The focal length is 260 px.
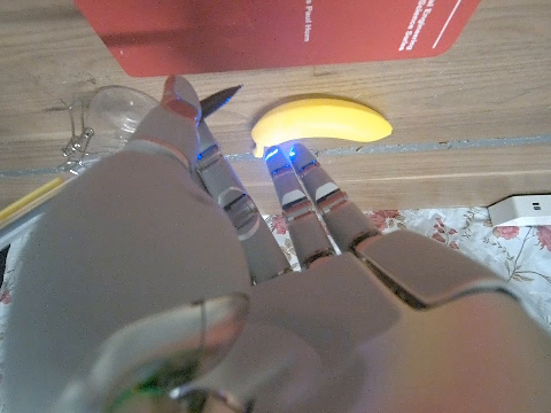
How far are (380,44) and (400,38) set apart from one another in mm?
12

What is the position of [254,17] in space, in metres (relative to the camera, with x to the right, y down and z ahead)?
(-0.013, -0.106, 0.159)

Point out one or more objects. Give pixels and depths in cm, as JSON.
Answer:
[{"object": "jar", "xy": [123, 113], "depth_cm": 26.9}, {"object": "toy banana", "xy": [320, 122], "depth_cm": 26.7}]

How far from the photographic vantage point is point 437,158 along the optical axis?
0.390 meters

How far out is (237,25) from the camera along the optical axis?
16.3 cm

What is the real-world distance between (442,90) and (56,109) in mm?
408

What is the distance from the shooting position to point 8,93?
0.258 meters

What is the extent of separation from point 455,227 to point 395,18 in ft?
1.789

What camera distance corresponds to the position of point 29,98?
263 millimetres

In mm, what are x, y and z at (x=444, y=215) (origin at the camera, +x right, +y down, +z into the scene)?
(382, 19, 585)

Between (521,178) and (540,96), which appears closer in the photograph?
(540,96)

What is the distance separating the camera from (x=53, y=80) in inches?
9.62

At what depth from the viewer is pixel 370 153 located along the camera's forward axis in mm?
372

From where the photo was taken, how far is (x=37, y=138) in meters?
0.325

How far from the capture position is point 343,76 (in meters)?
0.247

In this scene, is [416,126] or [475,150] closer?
[416,126]

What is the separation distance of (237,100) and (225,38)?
3.99 inches

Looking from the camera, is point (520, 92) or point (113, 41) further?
point (520, 92)
